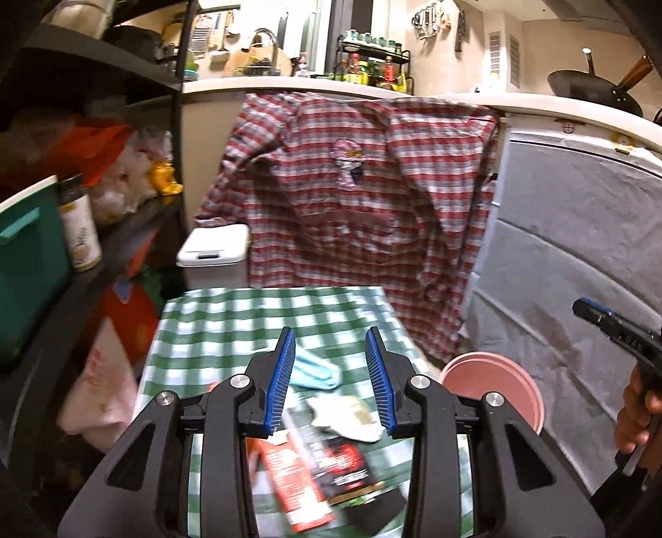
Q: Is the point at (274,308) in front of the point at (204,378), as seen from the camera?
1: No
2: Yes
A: 1
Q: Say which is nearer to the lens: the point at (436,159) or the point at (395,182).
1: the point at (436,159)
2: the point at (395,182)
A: 1
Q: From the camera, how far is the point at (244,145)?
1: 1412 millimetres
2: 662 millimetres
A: 2
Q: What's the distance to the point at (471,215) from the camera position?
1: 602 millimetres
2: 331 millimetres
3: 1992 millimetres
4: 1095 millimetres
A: 1
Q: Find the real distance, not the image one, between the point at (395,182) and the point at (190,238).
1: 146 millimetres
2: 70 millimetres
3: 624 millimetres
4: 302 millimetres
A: 3
